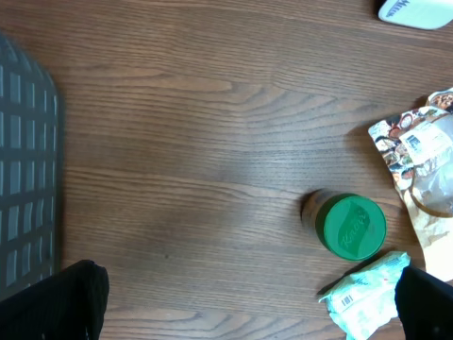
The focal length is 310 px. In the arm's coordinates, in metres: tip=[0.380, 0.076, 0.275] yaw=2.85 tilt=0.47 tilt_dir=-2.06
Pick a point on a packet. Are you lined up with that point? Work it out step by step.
Packet: at (452, 180)
Going straight down, the gripper lands at: (226, 199)
Offset right in the picture ≈ 0.265 m
Offset up in the picture ≈ 0.025 m
Picture right, in the arm's axes = (cos(yaw), sin(yaw)) = (cos(2.85), sin(2.85)) = (-0.958, 0.287)
Picture up, in the arm's axes = (-sin(yaw), cos(yaw)) = (-0.287, -0.958)
Move = offset right × picture right + offset up × picture up = 0.265 × (-0.958, 0.287) + 0.025 × (-0.287, -0.958) = (-0.261, 0.052) m
Goal = tip + move = (0.380, 0.076) + (-0.261, 0.052) = (0.119, 0.128) m
Length of the move = √((-0.261)² + 0.052²) = 0.266 m
Lined up (within 0.02 m)? 0.266 ≥ 0.02, so no
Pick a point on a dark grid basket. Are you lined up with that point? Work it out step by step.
Dark grid basket: at (4, 99)
Going straight down, the gripper lands at: (226, 199)
Offset right in the picture ≈ -0.165 m
Offset up in the picture ≈ 0.083 m
Picture right, in the arm's axes = (cos(yaw), sin(yaw)) = (cos(2.85), sin(2.85)) = (-0.958, 0.287)
Picture up, in the arm's axes = (-sin(yaw), cos(yaw)) = (-0.287, -0.958)
Move = offset right × picture right + offset up × picture up = -0.165 × (-0.958, 0.287) + 0.083 × (-0.287, -0.958) = (0.134, -0.127) m
Goal = tip + move = (0.380, 0.076) + (0.134, -0.127) = (0.514, -0.051) m
Length of the move = √(0.134² + (-0.127)²) = 0.185 m
Lined up (within 0.02 m)? 0.185 ≥ 0.02, so no
